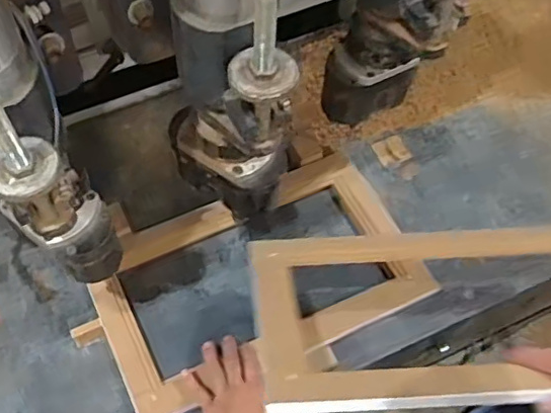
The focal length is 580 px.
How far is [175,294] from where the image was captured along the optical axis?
788 mm

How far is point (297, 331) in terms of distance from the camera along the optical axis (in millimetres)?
555

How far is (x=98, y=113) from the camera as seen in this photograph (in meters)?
0.995

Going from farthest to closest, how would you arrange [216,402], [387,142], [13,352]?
[387,142] > [13,352] > [216,402]

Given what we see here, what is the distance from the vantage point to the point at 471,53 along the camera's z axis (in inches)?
42.17

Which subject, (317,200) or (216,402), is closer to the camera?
(216,402)

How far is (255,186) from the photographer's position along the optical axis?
64.0cm

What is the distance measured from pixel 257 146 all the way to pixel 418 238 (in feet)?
0.893

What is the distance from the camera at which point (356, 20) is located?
0.693 metres

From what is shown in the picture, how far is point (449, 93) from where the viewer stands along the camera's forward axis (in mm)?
1025

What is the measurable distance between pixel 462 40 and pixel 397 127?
0.226 m

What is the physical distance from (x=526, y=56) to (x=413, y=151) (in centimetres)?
35.0

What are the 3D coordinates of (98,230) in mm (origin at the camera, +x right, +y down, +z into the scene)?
(-189, 26, 601)

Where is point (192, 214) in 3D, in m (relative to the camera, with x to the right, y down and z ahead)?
(-0.120, 0.012, 0.821)

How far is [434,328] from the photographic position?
80.0 cm

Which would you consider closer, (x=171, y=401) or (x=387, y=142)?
(x=171, y=401)

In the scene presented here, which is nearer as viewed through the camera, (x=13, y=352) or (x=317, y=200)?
(x=13, y=352)

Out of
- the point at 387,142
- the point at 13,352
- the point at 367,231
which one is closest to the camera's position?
the point at 13,352

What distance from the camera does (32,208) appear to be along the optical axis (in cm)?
47.6

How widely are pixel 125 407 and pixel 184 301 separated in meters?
0.162

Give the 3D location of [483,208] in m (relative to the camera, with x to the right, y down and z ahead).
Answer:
(0.312, 0.005, 0.901)

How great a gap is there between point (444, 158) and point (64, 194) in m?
0.653

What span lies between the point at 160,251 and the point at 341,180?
29.2 cm
